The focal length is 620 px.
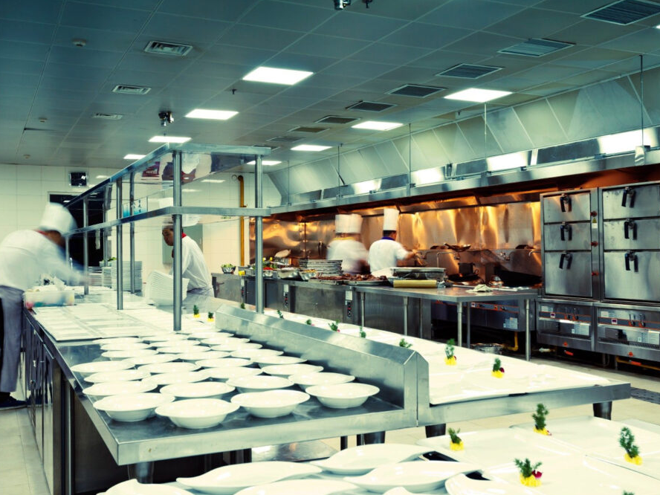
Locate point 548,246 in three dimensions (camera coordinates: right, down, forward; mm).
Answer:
(2501, -13, 7064)

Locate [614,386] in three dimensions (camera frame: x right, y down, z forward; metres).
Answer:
(0.98, 0.48, 2.12)

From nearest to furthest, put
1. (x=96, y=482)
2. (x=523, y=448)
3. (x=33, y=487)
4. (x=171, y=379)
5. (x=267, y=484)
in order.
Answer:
(x=267, y=484)
(x=523, y=448)
(x=171, y=379)
(x=96, y=482)
(x=33, y=487)

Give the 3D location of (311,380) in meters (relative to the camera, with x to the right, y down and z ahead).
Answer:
(-0.06, 0.43, 2.01)

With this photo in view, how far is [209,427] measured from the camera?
5.30 feet

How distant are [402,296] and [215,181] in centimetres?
326

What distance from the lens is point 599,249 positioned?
6.46 m

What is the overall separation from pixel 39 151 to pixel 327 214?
5277 mm

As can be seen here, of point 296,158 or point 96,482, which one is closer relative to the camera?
point 96,482

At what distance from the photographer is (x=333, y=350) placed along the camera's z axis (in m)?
2.23

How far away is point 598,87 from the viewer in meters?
6.91

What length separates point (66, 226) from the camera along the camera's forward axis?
17.4 feet

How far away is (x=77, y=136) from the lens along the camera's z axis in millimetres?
9723

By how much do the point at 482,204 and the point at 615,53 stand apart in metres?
3.05

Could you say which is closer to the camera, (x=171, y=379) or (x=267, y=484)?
(x=267, y=484)

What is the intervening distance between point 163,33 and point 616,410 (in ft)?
15.4

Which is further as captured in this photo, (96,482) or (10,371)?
(10,371)

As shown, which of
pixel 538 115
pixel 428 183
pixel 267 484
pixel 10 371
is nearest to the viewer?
pixel 267 484

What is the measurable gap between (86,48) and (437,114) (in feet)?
15.0

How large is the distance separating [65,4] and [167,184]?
88.3 inches

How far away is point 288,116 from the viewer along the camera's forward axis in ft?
27.6

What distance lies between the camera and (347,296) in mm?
7572

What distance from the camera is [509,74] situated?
256 inches
